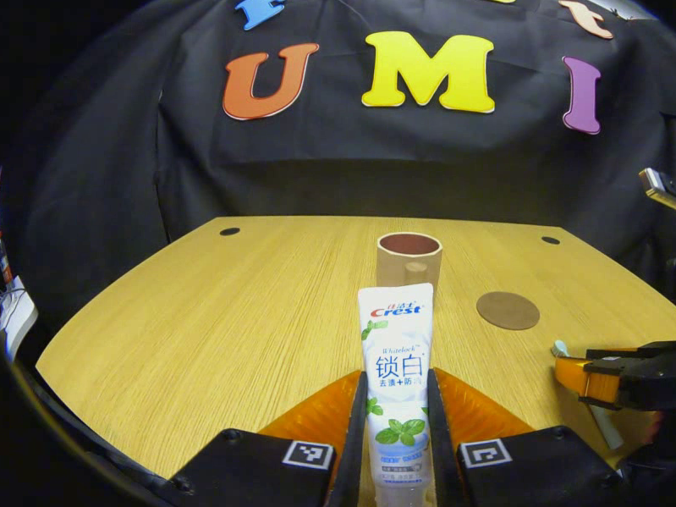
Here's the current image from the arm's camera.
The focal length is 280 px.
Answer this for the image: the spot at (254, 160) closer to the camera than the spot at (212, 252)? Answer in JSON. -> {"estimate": false}
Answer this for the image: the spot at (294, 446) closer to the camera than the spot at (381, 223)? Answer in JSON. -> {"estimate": true}
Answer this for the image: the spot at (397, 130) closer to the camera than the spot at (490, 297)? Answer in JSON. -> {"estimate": false}
